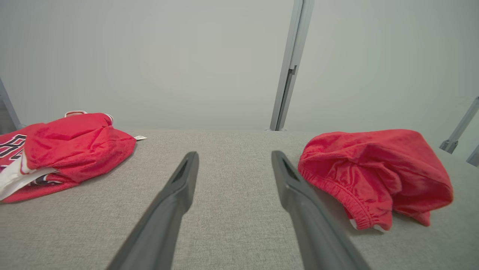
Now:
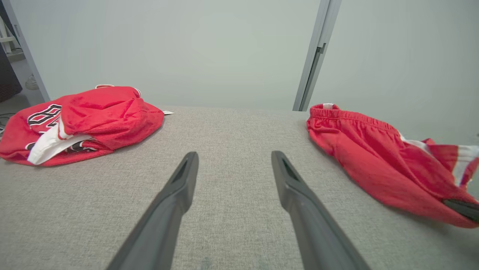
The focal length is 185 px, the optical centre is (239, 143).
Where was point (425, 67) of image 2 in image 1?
[388, 85]
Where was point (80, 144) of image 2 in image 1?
[44, 178]
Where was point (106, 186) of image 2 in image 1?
[68, 223]
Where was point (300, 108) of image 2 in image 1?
[276, 128]
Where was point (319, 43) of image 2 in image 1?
[291, 65]
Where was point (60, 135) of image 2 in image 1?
[22, 170]
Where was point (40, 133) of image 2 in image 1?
[2, 167]
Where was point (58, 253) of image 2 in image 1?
out of view
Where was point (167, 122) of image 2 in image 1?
[138, 148]
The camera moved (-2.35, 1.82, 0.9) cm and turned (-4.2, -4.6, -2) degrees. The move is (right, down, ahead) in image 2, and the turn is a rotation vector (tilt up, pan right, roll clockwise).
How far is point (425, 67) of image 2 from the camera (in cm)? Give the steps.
In image 1: (388, 85)
Lens distortion: too large to triangulate
Depth ≈ 68.2 cm
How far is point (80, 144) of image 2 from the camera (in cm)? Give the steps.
In image 1: (44, 178)
Lens distortion: too large to triangulate
Depth ≈ 24.2 cm
